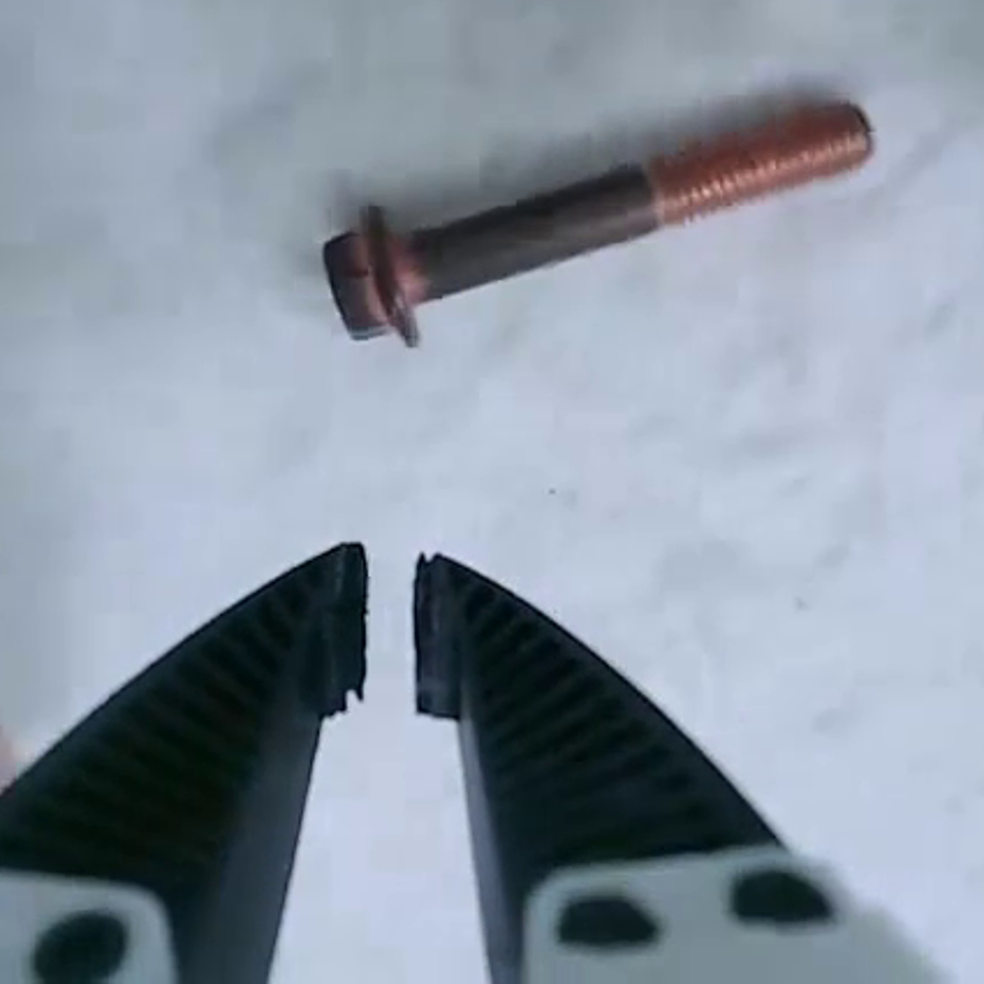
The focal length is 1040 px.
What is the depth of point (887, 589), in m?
0.175
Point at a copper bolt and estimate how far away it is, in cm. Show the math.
Location: (387, 272)
Edges: (336, 299), (819, 104)
Apparent span = √((819 - 336)² + (299 - 104)²) = 521 px
Physical span ≈ 7.2 cm
Distance = focal length · physical span / apparent span = 1040 · 7.2 / 521 = 14.4 cm
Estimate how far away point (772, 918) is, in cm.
7.5
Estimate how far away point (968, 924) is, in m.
0.204
